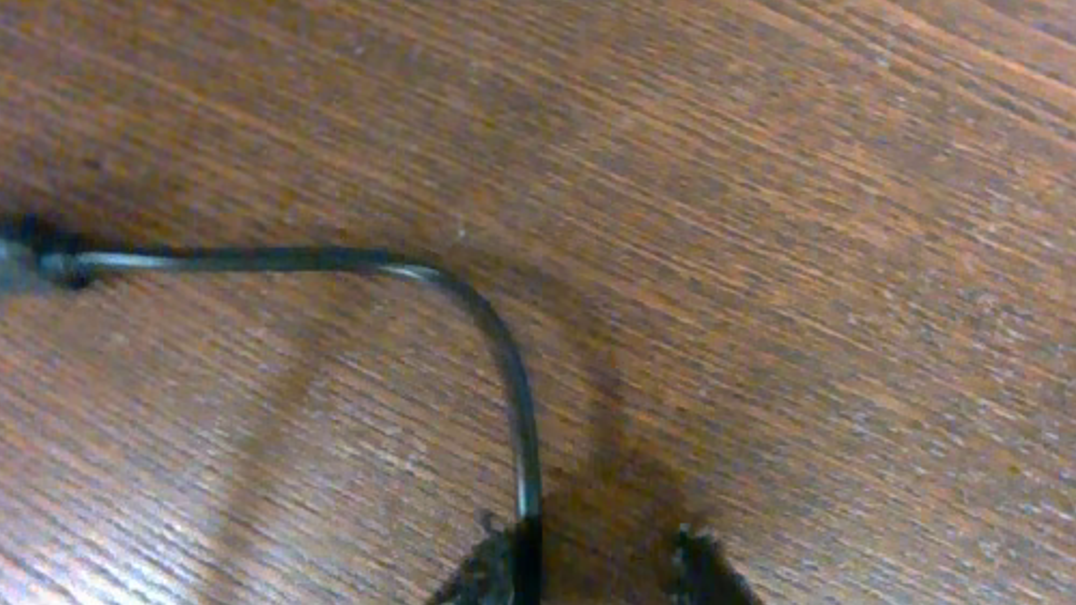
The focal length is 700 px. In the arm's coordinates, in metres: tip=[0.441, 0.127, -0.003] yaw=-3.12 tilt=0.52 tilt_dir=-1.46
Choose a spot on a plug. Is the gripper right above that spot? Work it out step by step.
Plug: pixel (1, 257)
Where the gripper would land: (608, 560)
Gap right in the picture: about -0.087 m
Gap up in the picture: about 0.043 m
Picture right, in the arm's axes = (cos(yaw), sin(yaw)) = (cos(-3.12), sin(-3.12)) = (-1.000, -0.022)
Picture up, in the arm's axes = (-sin(yaw), cos(yaw)) = (0.022, -1.000)
Move = gap right * picture right + gap up * picture up = -0.087 * (-1.000, -0.022) + 0.043 * (0.022, -1.000) = (0.088, -0.041) m
Target = tip + move = (0.441, 0.127) + (0.088, -0.041) = (0.529, 0.086) m
Distance to move = sqrt(0.088^2 + (-0.041)^2) = 0.097 m
Lined up (within 0.02 m)? 0.097 >= 0.02, so no
